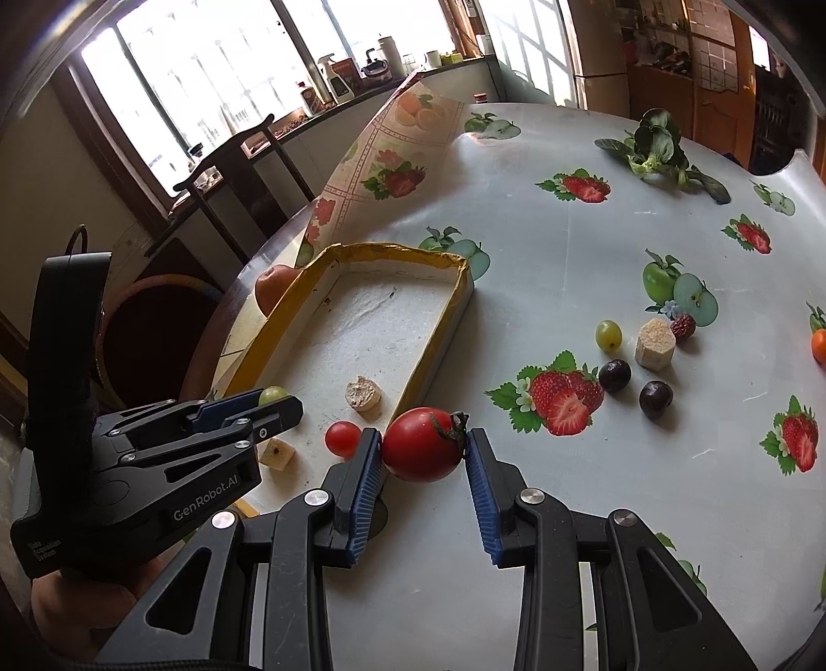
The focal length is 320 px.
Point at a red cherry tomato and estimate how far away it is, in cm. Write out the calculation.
Location: (342, 436)
Opposite edges: (335, 454), (349, 421)
Size in the image = √((349 - 335)² + (454 - 421)²) = 36 px
Real size ≈ 2.9 cm
Depth = focal length × real size / size in the image = 320 × 2.9 / 36 = 25.8 cm
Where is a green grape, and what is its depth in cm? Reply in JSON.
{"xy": [609, 334], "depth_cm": 22.9}
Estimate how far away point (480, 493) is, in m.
0.090
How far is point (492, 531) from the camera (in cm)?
7.5
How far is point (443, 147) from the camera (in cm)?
41.4
